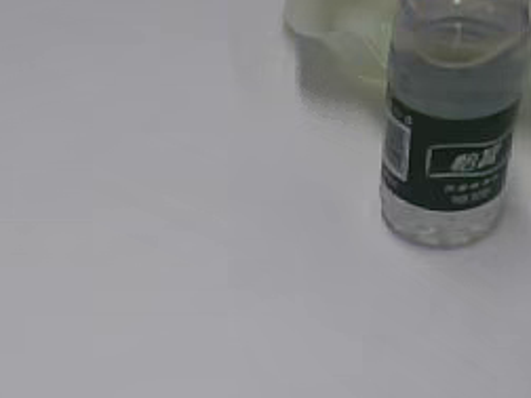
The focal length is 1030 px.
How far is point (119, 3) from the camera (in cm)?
66.1
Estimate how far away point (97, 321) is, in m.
0.477
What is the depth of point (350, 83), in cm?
58.8
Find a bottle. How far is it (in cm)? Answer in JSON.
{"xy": [460, 62], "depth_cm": 42.1}
